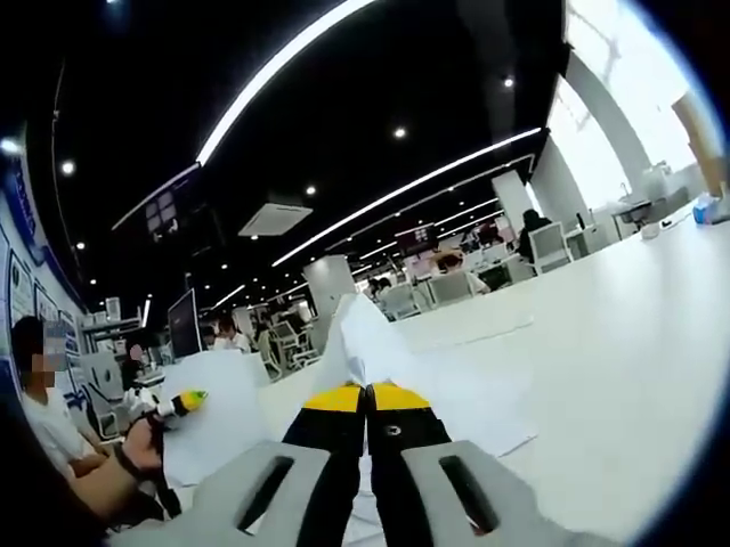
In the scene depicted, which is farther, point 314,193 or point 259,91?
point 314,193

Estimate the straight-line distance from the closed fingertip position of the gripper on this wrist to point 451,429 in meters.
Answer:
0.161

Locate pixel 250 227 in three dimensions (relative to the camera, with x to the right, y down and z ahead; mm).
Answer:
(-1792, -778, 3389)

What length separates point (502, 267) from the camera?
9.897 ft

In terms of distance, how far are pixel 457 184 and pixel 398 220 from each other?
1.727 m

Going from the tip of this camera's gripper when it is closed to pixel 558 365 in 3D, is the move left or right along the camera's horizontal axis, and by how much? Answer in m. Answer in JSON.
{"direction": "right", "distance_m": 0.238}

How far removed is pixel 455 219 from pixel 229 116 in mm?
5441

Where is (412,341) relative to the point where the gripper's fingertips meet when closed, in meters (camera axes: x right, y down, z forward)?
(0.133, 0.143, 0.590)

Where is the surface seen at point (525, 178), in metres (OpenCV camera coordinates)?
(4.544, -2.821, 5.323)

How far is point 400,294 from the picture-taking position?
392.6 centimetres

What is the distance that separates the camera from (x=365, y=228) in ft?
18.107

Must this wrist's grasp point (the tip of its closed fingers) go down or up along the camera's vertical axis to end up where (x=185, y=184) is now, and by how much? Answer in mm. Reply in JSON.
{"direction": "up", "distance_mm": 409}

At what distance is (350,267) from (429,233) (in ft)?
8.617

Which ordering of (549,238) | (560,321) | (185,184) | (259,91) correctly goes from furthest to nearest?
(549,238), (259,91), (185,184), (560,321)

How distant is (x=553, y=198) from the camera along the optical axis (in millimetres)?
4245

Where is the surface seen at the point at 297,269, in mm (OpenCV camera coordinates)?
(-1548, -176, 5298)

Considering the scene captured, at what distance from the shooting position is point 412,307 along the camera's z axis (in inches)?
152.08

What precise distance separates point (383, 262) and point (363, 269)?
495mm

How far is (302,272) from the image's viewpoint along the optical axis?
5.375 metres

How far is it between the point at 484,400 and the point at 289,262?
5.412m

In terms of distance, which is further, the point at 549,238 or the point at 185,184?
the point at 549,238

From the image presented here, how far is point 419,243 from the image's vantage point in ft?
10.569

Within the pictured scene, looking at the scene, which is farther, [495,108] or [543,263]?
[495,108]

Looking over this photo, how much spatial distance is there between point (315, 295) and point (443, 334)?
194.35 inches

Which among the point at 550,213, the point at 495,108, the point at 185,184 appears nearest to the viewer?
the point at 185,184

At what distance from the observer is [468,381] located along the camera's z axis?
313 mm

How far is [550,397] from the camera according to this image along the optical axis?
0.175 meters
